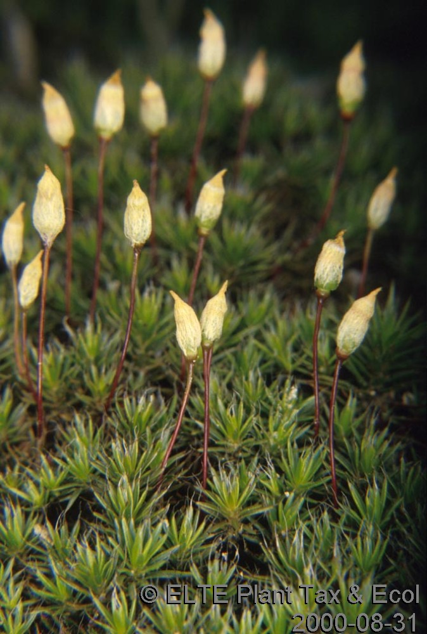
The camera sees the brown stalk located at (40, 347) at a depth of 100 millimeters.
